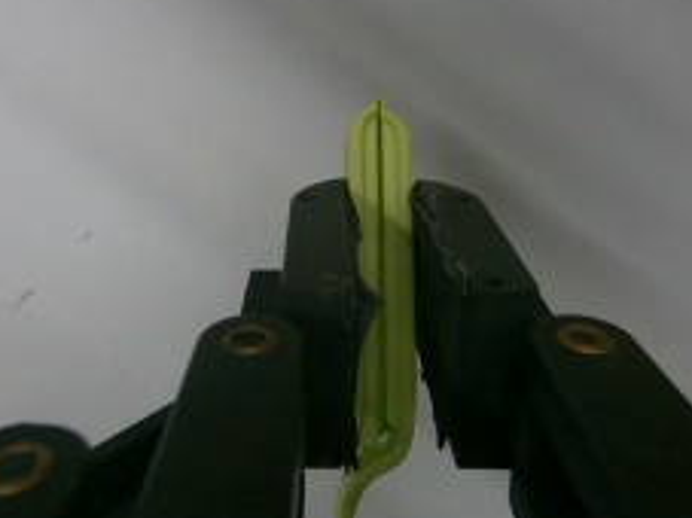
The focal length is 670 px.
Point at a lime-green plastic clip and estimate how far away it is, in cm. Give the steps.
Pixel: (376, 132)
Endpoints: (375, 477), (387, 115)
Span in the image = sqrt((387 - 375)^2 + (477 - 115)^2) = 362 px
Actual span ≈ 4.6 cm
Distance from the camera = focal length * actual span / span in the image = 670 * 4.6 / 362 = 8.5 cm
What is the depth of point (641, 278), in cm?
15.0
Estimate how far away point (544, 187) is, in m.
0.152
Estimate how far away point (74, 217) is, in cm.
15.1
